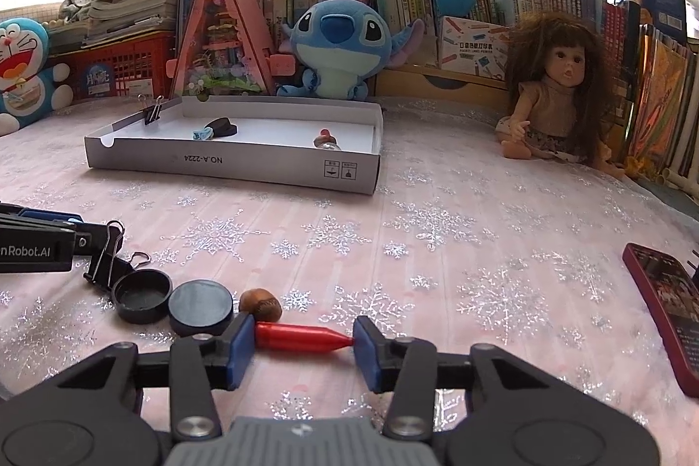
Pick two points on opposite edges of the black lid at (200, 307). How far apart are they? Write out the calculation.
Real size ≈ 3.2 cm
Opposite edges: (168, 309), (233, 306)
Apparent size = √((233 - 168)² + (309 - 306)²) = 65 px
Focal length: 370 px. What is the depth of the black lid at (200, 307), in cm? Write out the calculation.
Depth = focal length · real size / apparent size = 370 · 3.2 / 65 = 18.2 cm
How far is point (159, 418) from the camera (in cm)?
12.7
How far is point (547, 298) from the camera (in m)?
0.192
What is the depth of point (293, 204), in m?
0.286
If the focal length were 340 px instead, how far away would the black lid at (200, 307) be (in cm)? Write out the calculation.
Depth = focal length · real size / apparent size = 340 · 3.2 / 65 = 16.7 cm
